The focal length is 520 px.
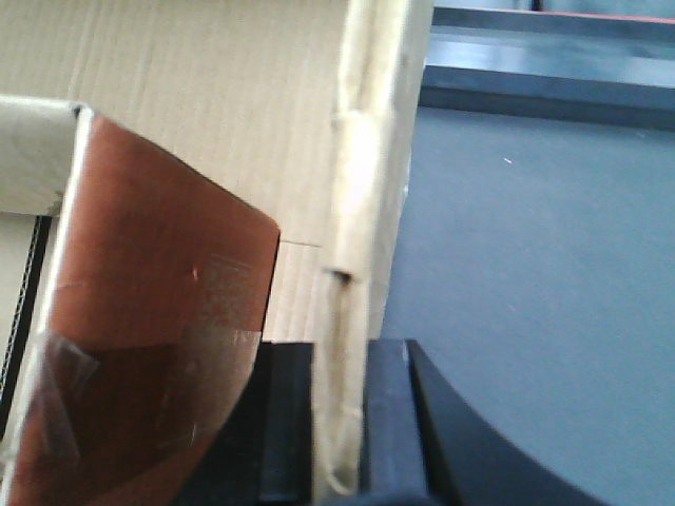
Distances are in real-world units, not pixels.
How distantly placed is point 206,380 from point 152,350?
0.150 ft

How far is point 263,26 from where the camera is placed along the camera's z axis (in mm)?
289

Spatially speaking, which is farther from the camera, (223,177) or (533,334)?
(533,334)

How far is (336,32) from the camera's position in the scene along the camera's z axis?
28.4 cm

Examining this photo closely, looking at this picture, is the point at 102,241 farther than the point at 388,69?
Yes

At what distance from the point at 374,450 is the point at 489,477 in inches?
0.71

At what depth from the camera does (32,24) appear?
304 mm

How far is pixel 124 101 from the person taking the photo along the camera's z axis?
29.0 cm

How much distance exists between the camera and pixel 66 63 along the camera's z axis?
297 mm

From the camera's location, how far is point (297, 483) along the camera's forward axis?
0.247 ft

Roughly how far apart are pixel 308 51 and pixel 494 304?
1.309ft

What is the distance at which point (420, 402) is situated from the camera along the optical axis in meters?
0.087

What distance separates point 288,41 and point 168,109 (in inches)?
2.98

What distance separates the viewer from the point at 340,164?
0.274 ft

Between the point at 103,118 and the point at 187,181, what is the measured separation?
1.43 inches

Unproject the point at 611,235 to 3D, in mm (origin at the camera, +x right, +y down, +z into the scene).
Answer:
(333, -1, 638)

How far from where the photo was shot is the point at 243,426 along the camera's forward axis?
0.086m

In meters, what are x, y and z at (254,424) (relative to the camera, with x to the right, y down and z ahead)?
(-0.014, 0.031, 0.087)

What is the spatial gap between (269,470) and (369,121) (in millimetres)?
55

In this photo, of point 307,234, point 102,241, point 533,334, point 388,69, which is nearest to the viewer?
point 388,69

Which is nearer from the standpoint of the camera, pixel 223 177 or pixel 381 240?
pixel 381 240

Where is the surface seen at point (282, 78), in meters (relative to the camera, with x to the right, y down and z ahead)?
(-0.030, -0.086, 0.283)

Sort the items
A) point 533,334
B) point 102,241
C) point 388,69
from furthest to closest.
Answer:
point 533,334, point 102,241, point 388,69
